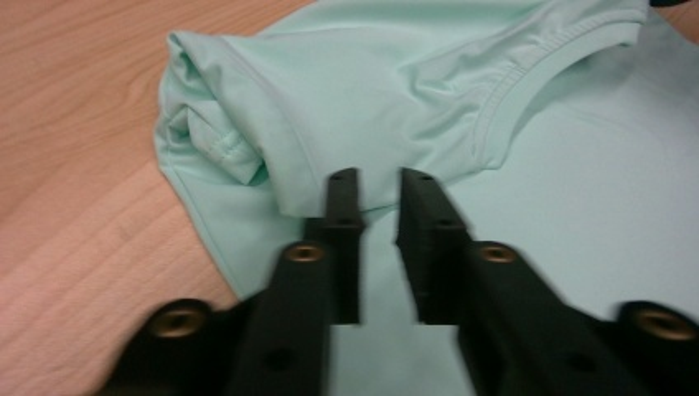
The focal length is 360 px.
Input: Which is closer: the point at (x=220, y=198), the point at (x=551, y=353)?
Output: point at (x=551, y=353)
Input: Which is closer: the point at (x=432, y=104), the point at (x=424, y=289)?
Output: point at (x=424, y=289)
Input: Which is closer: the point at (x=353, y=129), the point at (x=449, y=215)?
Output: point at (x=449, y=215)
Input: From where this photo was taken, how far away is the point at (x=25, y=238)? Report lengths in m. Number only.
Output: 0.126
